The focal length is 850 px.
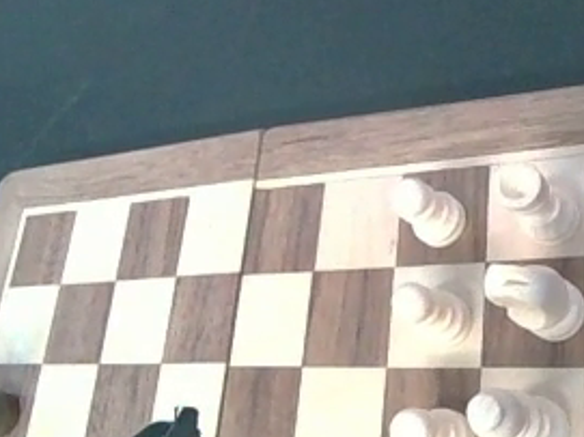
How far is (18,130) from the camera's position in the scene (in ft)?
1.431

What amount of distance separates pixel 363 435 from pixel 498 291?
72 millimetres

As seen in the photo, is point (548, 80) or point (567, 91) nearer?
point (567, 91)

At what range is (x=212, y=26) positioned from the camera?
38.1cm

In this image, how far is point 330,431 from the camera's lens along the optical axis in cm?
25.3

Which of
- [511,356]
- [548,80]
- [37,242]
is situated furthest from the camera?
[37,242]

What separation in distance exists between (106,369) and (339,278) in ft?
0.319

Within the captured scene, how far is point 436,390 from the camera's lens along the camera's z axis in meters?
0.238

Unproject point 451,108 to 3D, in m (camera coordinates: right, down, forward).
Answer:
(0.051, -0.035, 0.265)

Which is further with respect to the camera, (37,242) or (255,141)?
(37,242)

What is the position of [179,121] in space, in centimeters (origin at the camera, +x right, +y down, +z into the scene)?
(-4.7, -4.2, 37.2)

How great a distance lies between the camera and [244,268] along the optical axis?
29.2 centimetres

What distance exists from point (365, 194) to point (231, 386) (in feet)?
0.246

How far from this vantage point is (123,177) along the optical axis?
342mm

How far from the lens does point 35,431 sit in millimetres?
323

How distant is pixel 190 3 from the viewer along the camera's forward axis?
1.297ft

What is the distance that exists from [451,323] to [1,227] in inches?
8.66

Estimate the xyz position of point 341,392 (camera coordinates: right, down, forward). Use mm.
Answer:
(15, 52, 255)

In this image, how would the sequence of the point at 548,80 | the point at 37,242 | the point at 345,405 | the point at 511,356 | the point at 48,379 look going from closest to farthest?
the point at 511,356, the point at 345,405, the point at 548,80, the point at 48,379, the point at 37,242

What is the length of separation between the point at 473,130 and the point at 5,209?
0.708 ft

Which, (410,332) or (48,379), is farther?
(48,379)

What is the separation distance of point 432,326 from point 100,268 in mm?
150

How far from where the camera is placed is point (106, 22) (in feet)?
1.399
